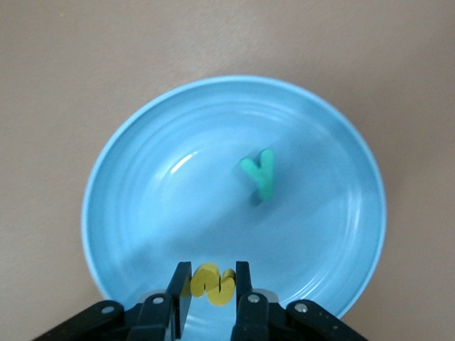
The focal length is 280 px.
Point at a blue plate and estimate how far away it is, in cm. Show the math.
Pixel: (163, 213)
Endpoints: (86, 187), (384, 200)
Size in pixels = sqrt((384 - 86)**2 + (200 - 187)**2) = 298 px
Real size ~ 18.9 cm
Depth = focal length * real size / size in pixels = 280 * 18.9 / 298 = 17.8 cm
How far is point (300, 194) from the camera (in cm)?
19.4
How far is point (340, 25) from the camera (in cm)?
18.2
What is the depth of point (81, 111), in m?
0.18
